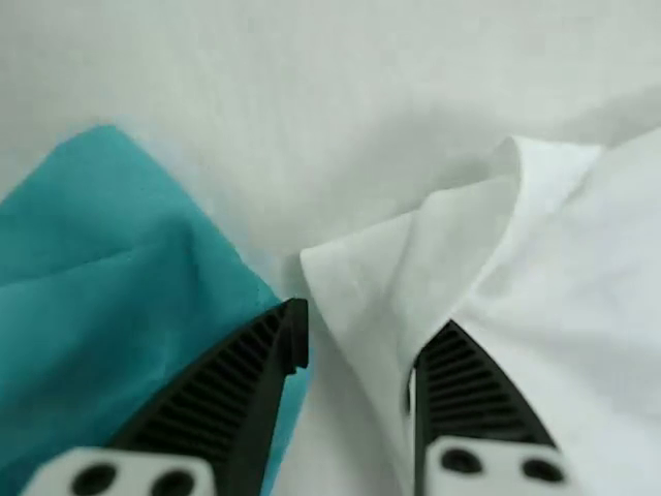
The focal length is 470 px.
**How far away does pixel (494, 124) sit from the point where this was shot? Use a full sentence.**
As far as I can tell, pixel (494, 124) is 13.0 centimeters from the camera.

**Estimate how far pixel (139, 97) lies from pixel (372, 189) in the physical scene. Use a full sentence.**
The direct distance between pixel (372, 189) and pixel (139, 97) works out to 7.1 centimeters.

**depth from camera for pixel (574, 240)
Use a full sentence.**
The distance between the lens and pixel (574, 240) is 13.4 centimeters.

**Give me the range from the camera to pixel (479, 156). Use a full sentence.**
From where the picture was taken, pixel (479, 156) is about 13.3 centimeters away.

